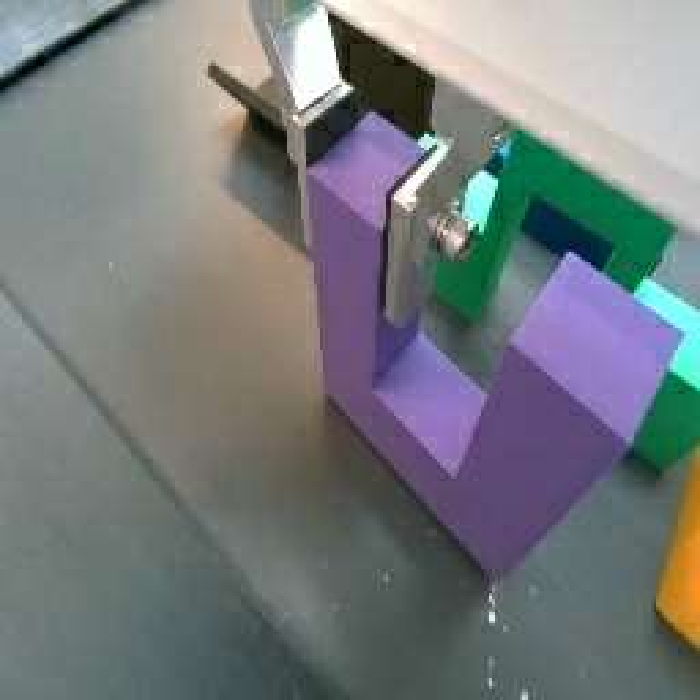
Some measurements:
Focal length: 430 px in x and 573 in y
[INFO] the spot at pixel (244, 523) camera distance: 7 inches
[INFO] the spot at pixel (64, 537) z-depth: 6 inches
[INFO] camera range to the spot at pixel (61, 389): 8 inches
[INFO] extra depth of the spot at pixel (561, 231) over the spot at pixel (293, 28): 5 inches
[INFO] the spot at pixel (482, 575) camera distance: 7 inches
